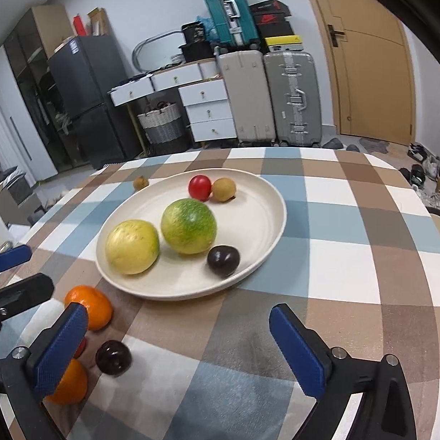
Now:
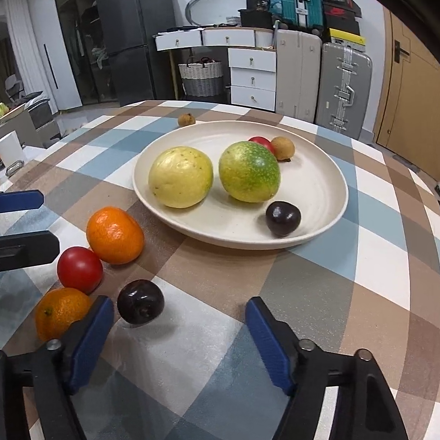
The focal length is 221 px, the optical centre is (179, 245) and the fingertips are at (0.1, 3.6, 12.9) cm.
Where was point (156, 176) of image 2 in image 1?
[109, 253]
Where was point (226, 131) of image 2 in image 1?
[172, 187]
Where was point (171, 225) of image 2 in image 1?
[128, 292]
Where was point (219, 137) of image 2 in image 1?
[165, 195]
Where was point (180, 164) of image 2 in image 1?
[124, 239]
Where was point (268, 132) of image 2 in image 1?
[211, 176]
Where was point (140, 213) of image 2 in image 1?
[106, 286]
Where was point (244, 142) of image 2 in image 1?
[177, 202]
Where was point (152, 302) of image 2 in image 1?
[121, 356]
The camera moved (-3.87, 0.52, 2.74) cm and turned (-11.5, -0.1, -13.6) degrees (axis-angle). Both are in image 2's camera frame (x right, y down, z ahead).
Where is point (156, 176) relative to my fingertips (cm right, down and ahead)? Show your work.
In image 1: (109, 253)
Lens distortion: small
Corrected for the turn = (109, 253) rotated by (11.5, 0.1, 13.6) degrees = (113, 192)
Disparity in x = 113 - 156 = -43 px
Pixels from centre = 113 - 179 = -66 px
Depth = (focal length * move right - pixels from centre * move ahead) / disparity = (221 * (-3.87) - (-66) * 2.74) / (-43) = (-855.27 - (-180.84)) / (-43) = -674.43 / (-43) = 15.7 cm
Right of the camera ~ -1.7 cm
Down from the camera ~ -5.2 cm
Offset = (right, down, depth) - fingertips = (-1.7, -5.2, 15.7) - (0.1, 3.6, 12.9) = (-1.8, -8.8, 2.8) cm
If I closed now, would that point be between the fingertips? no
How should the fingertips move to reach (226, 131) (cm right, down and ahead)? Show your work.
In image 1: (172, 187)
Lens distortion: too large to triangulate
Depth by eye ~ 24.2 cm
Right of the camera ~ 5.9 cm
Down from the camera ~ -14.1 cm
Offset = (right, down, depth) - fingertips = (5.9, -14.1, 24.2) - (0.1, 3.6, 12.9) = (5.8, -17.7, 11.3) cm
If I closed now, would that point be between the fingertips? no
